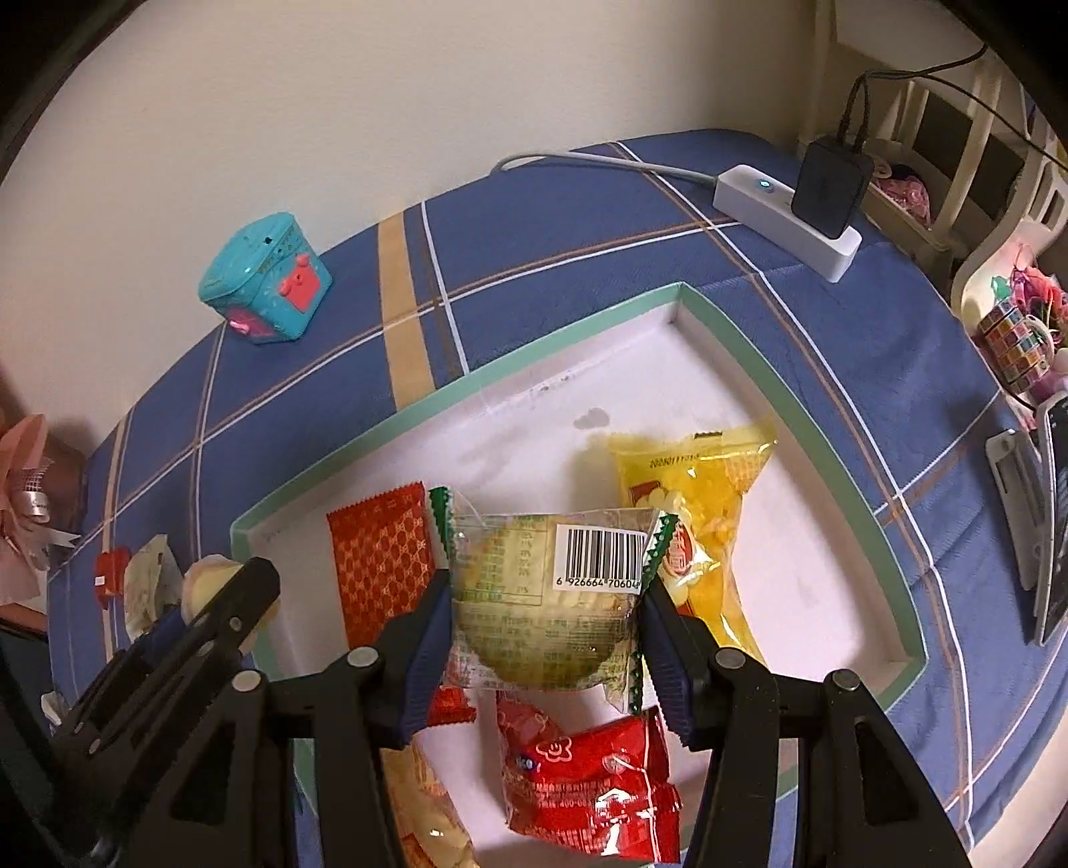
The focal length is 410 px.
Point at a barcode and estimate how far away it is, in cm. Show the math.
Location: (599, 557)
Edge pixels: (554, 556), (641, 562)
Size in pixels = √((641 - 554)² + (562 - 556)²) = 87 px
Real size ≈ 2.4 cm
Distance = focal length · real size / size in pixels = 410 · 2.4 / 87 = 11.3 cm
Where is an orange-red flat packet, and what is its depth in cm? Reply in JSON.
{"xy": [381, 561], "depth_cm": 18.7}
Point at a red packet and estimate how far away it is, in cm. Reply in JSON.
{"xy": [588, 782], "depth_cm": 11.0}
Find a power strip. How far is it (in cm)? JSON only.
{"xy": [788, 221], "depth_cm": 21.1}
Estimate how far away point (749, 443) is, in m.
0.14
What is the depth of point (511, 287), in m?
0.24
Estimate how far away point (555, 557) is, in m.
0.11
